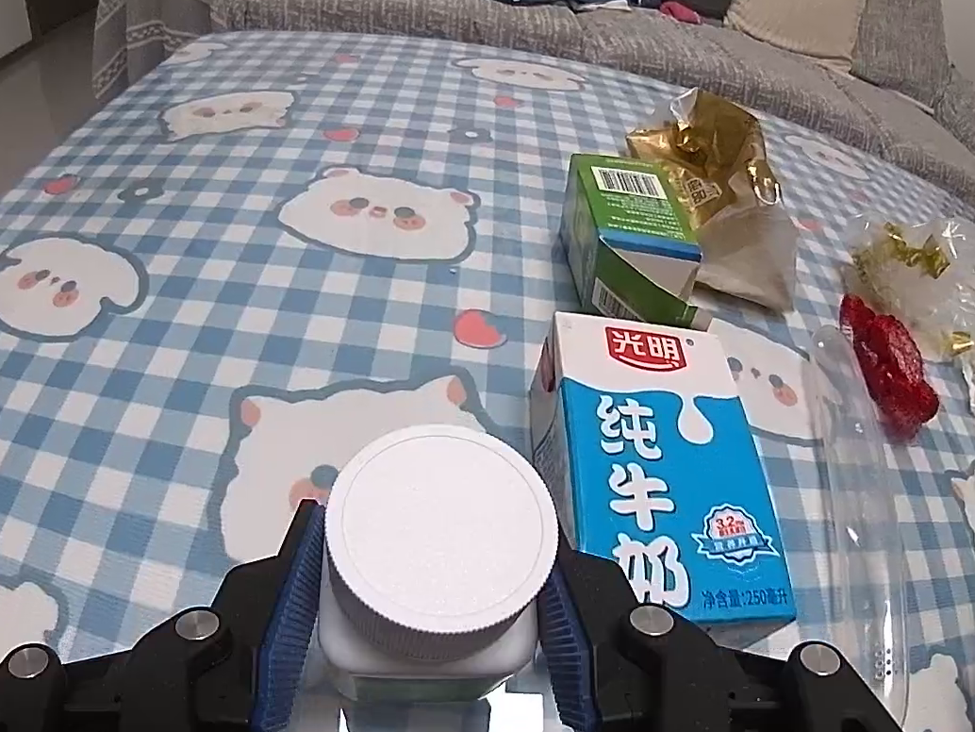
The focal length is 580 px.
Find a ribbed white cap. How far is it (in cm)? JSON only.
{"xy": [438, 517], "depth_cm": 8.7}
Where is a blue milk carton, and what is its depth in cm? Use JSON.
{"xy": [643, 454], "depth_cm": 15.5}
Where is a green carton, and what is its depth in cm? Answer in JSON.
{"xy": [627, 232], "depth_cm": 21.7}
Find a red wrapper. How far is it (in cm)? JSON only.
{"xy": [889, 359], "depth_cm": 22.9}
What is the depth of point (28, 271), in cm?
24.9
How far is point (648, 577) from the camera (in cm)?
12.9
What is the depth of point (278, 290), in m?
0.249
